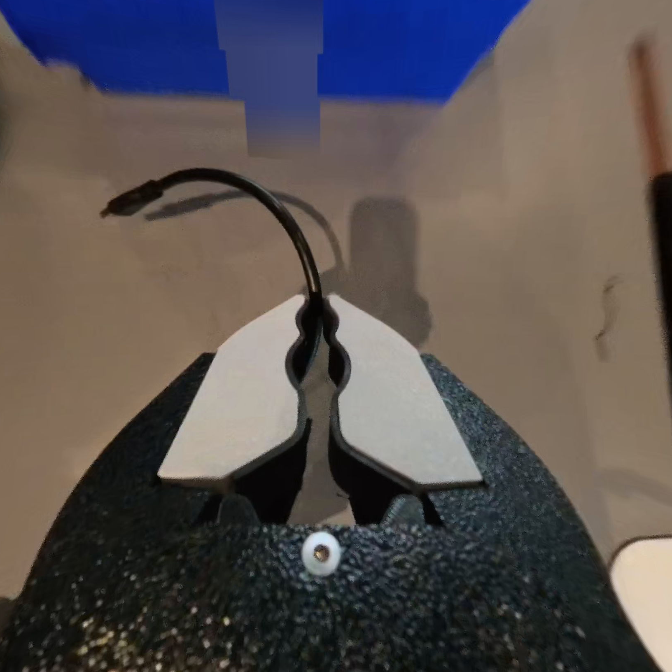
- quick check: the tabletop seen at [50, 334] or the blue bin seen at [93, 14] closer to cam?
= blue bin
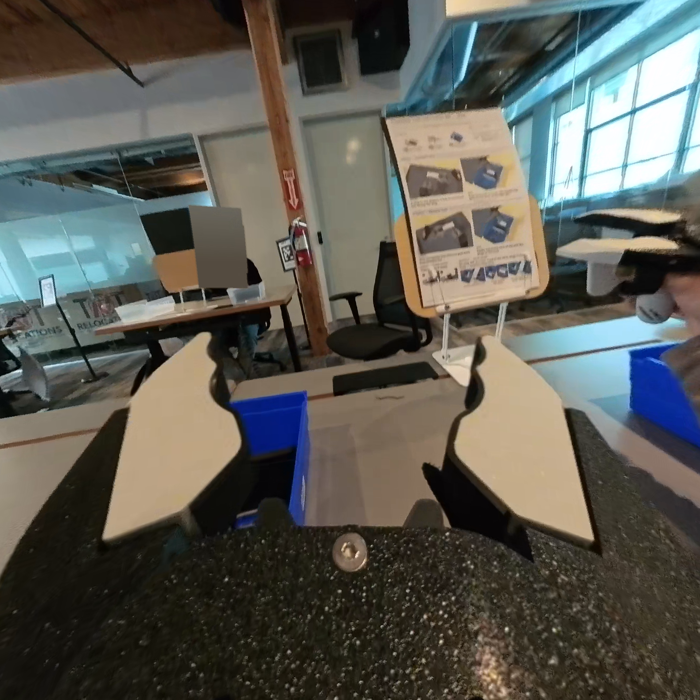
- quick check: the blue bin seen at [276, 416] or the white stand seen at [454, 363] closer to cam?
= blue bin
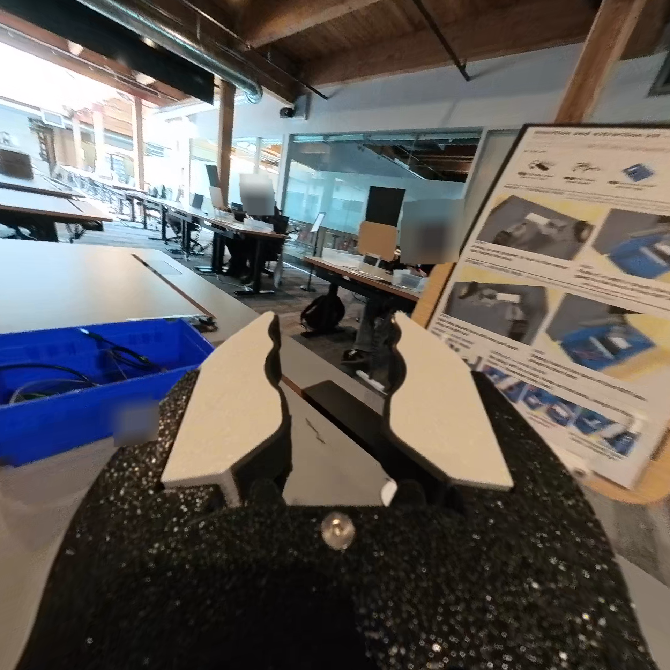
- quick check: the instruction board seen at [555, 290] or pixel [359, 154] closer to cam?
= instruction board seen at [555, 290]
